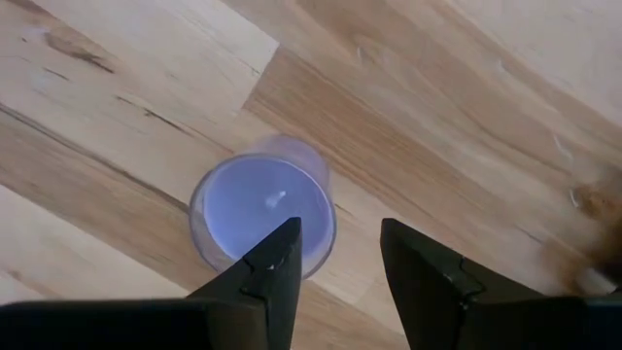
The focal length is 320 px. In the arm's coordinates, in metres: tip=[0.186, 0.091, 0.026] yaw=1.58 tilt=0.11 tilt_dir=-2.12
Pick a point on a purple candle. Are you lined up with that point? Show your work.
Purple candle: pixel (263, 219)
Spot straight below the gripper: (348, 189)
Offset right in the image ≈ -0.033 m
Offset up in the image ≈ -0.003 m
Image right, in the arm's axes = (cos(yaw), sin(yaw)) = (cos(1.58), sin(1.58)) = (-0.009, 1.000)
Image up, in the arm's axes = (-sin(yaw), cos(yaw)) = (-1.000, -0.009)
Move = offset right × image right + offset up × image up = -0.033 × (-0.009, 1.000) + (-0.003) × (-1.000, -0.009) = (0.003, -0.033) m
New position = tip + move = (0.186, 0.091) + (0.003, -0.033) = (0.189, 0.058) m
Distance to move = √(0.003² + (-0.033)²) = 0.033 m
Lined up (within 0.02 m)? 0.033 ≥ 0.02, so no
